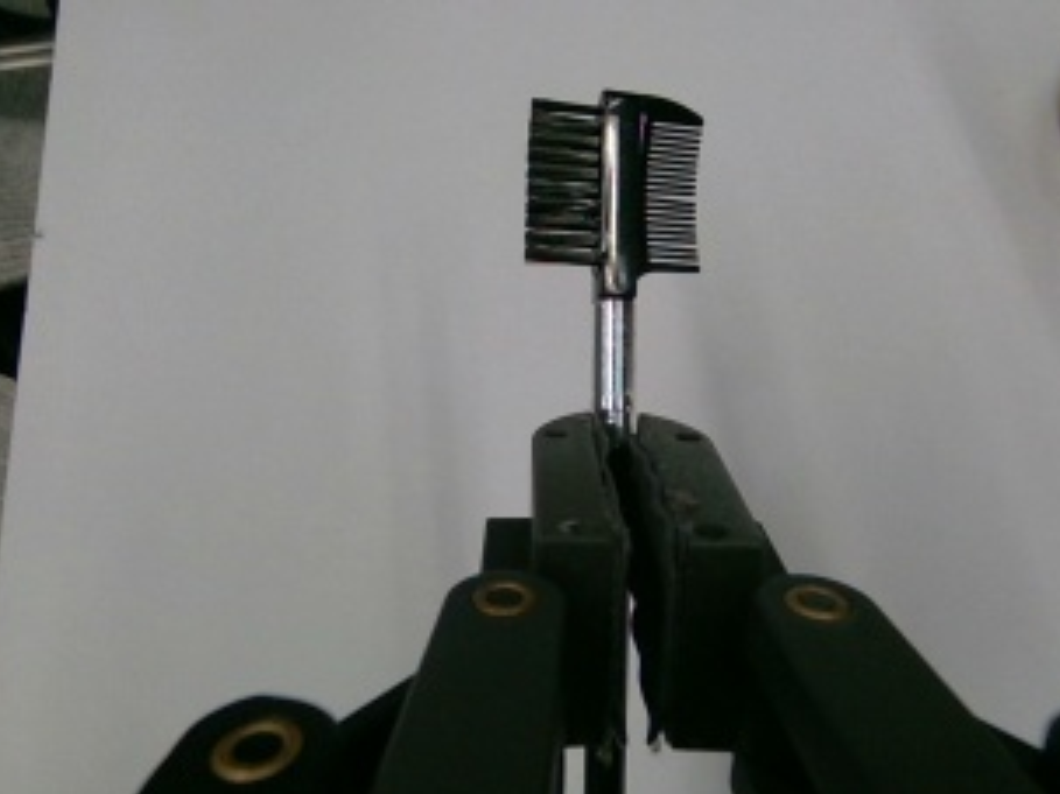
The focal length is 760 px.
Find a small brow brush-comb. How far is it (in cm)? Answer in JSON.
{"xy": [613, 152], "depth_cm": 10.7}
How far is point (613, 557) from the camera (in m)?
0.076
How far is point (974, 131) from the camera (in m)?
0.231
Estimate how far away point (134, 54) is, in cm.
25.3
